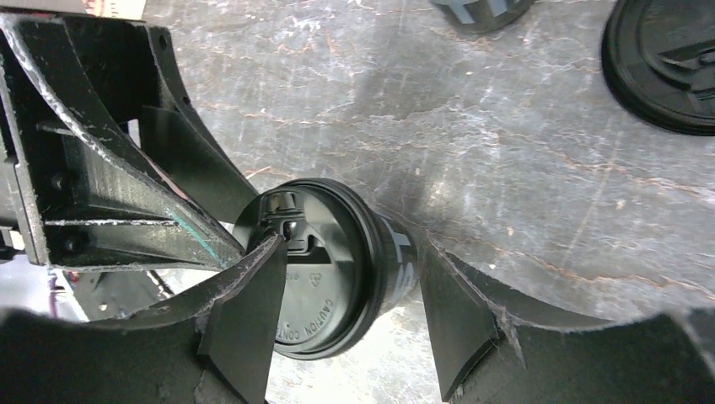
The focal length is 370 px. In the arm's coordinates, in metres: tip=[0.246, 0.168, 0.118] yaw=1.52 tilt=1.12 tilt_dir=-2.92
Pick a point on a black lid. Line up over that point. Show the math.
Black lid: at (658, 35)
Going straight down, the gripper lands at: (370, 245)
Gap right in the picture ≈ 0.124 m
Gap up in the picture ≈ 0.099 m
Picture right, in the arm's axes = (cos(yaw), sin(yaw)) = (cos(1.52), sin(1.52)) = (0.051, 0.999)
Picture up, in the arm's axes = (-sin(yaw), cos(yaw)) = (-0.999, 0.051)
Move = gap right * picture right + gap up * picture up = 0.124 * (0.051, 0.999) + 0.099 * (-0.999, 0.051) = (-0.093, 0.129) m
Target = tip + move = (0.246, 0.168) + (-0.093, 0.129) = (0.153, 0.297) m
Length of the move = sqrt((-0.093)^2 + 0.129^2) = 0.159 m
Lined up already (within 0.02 m)? 0.159 >= 0.02, so no
